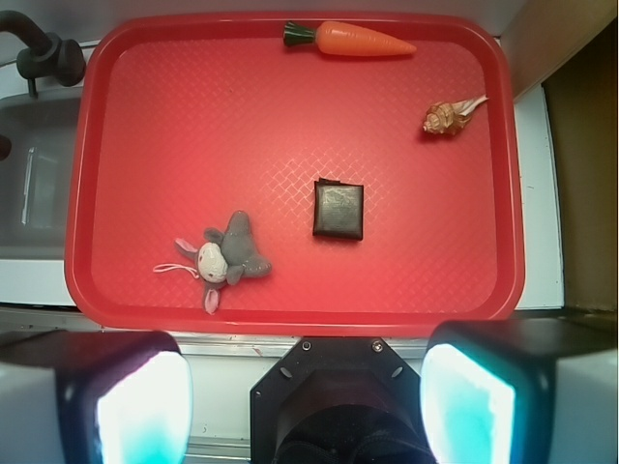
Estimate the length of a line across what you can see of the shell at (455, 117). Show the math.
Actual size ≈ 2.8 cm
Edges: (453, 102), (458, 133)
Apparent size = √((458 − 453)² + (133 − 102)²) = 31 px
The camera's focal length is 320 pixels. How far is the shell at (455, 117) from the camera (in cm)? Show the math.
Distance from the camera = focal length × actual size / apparent size = 320 × 2.8 / 31 = 28.9 cm
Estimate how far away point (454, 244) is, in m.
0.289
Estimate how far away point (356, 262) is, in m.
0.289
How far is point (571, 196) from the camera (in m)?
0.280
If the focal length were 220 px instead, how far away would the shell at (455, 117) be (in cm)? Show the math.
Distance from the camera = focal length × actual size / apparent size = 220 × 2.8 / 31 = 19.9 cm
